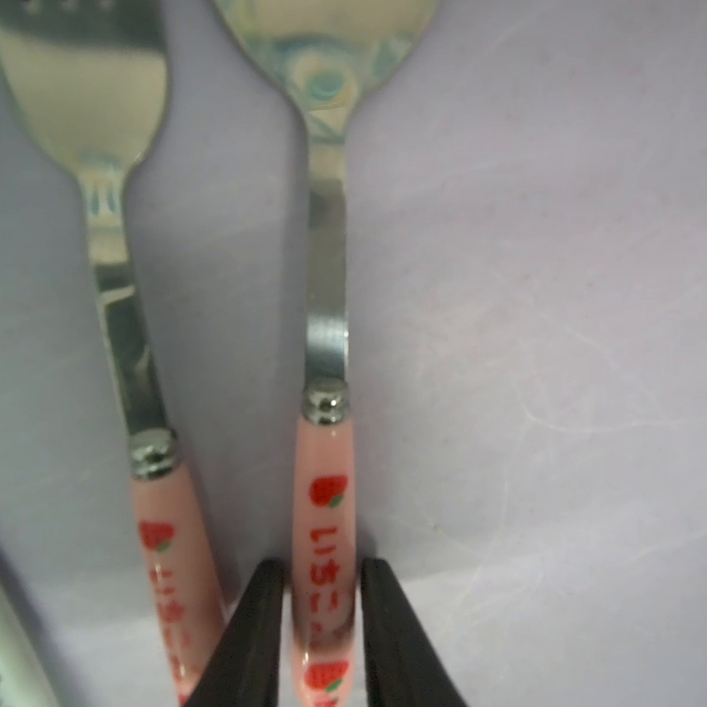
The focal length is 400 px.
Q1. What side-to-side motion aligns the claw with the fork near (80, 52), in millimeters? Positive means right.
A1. -34

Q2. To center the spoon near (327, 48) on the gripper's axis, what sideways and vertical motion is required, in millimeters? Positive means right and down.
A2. 1, -99

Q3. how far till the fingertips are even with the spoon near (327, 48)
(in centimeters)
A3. 0.8

